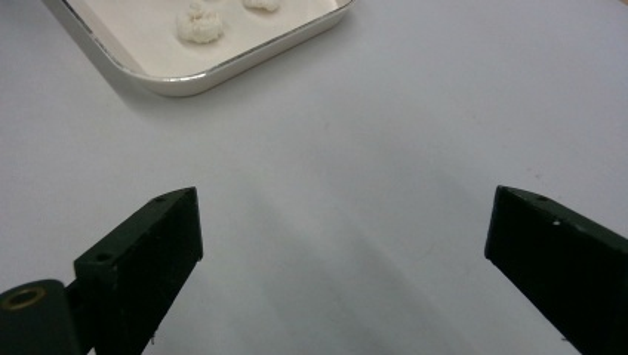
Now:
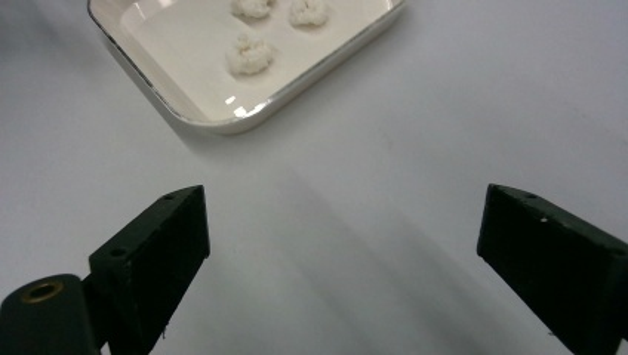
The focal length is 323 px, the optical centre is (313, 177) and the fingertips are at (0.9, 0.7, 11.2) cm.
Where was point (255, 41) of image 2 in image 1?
[208, 11]
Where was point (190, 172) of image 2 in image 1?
[127, 127]
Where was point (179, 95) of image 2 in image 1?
[120, 50]
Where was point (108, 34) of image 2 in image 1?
out of view
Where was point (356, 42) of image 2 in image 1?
[305, 29]
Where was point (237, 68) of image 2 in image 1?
[186, 35]
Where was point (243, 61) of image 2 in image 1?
[194, 28]
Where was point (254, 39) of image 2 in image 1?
[206, 9]
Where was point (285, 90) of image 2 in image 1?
[234, 61]
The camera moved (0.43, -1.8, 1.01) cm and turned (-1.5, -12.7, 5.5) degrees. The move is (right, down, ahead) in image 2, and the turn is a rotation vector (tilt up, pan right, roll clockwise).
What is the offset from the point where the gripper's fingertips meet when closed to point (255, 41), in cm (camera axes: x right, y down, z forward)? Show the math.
In image 1: (208, 11)
Lens distortion: small
Corrected for the turn = (208, 11) rotated by (1.5, 12.7, -5.5) degrees = (267, 16)
Shift in y = 16 - 41 = -25 px
Pixels from centre = 16 - 177 = -161 px
Depth = (focal length × move down - pixels from centre × move ahead) / shift = (323 × (-1.8) - (-161) × 1.01) / (-25) = (-581.4 - (-162.61)) / (-25) = -418.79 / (-25) = 16.8 cm
Right of the camera = (x - centre x) × depth / focal length = (255 - 313) × 16.8 / 323 = -3.0 cm
Down from the camera = (y - centre y) × depth / focal length = (41 - 177) × 16.8 / 323 = -7.1 cm
From the fingertips = (right, down, depth) - fingertips = (-3.0, -7.1, 16.8) - (0.9, 0.7, 11.2) = (-3.9, -7.8, 5.6) cm
If I closed now, would that point be between the fingertips? no
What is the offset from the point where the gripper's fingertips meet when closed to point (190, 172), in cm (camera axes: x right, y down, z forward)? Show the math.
In image 1: (127, 127)
Lens distortion: small
Corrected for the turn = (127, 127) rotated by (1.5, 12.7, -5.5) degrees = (208, 137)
Shift in y = 137 - 172 = -35 px
Pixels from centre = 137 - 177 = -40 px
Depth = (focal length × move down - pixels from centre × move ahead) / shift = (323 × (-1.8) - (-40) × 1.01) / (-35) = (-581.4 - (-40.4)) / (-35) = -541 / (-35) = 15.5 cm
Right of the camera = (x - centre x) × depth / focal length = (190 - 313) × 15.5 / 323 = -5.9 cm
Down from the camera = (y - centre y) × depth / focal length = (172 - 177) × 15.5 / 323 = -0.2 cm
From the fingertips = (right, down, depth) - fingertips = (-5.9, -0.2, 15.5) - (0.9, 0.7, 11.2) = (-6.8, -0.9, 4.3) cm
If I closed now, would that point be between the fingertips? no
